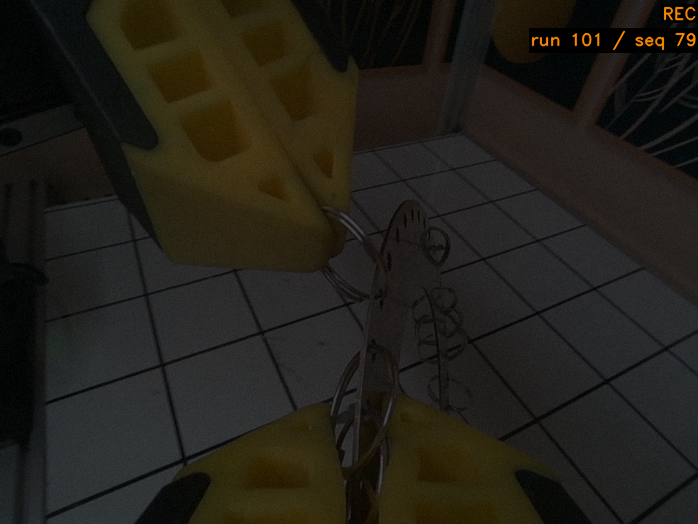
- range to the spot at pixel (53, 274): 19.2 inches
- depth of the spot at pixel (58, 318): 17.5 inches
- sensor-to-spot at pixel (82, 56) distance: 2.8 inches
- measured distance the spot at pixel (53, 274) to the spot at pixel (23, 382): 5.9 inches
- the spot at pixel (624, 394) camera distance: 16.9 inches
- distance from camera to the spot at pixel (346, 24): 26.5 inches
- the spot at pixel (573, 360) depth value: 17.9 inches
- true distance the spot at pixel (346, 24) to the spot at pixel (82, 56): 27.4 inches
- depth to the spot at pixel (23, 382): 15.0 inches
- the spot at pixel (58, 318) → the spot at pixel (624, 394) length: 23.0 inches
